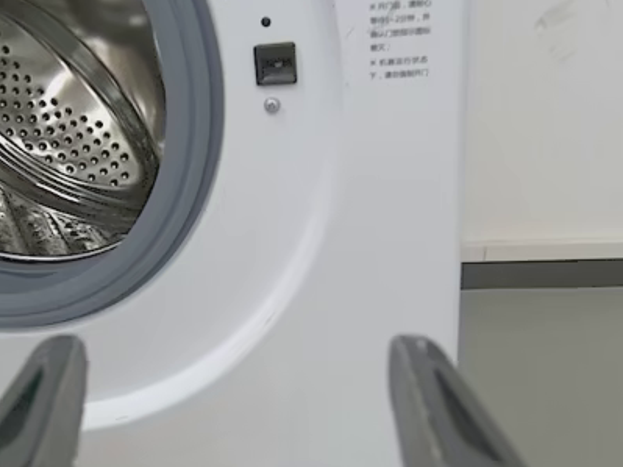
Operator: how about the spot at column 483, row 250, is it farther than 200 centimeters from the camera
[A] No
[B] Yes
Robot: [A] No
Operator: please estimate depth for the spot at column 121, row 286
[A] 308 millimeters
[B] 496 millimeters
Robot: [B] 496 millimeters
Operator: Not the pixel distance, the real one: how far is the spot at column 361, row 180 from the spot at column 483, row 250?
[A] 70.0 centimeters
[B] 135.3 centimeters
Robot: [A] 70.0 centimeters
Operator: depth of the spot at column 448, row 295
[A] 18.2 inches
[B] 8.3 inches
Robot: [A] 18.2 inches
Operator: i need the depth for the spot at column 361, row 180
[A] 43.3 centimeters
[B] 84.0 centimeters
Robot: [A] 43.3 centimeters
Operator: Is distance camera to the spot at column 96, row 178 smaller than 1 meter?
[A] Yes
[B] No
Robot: [A] Yes
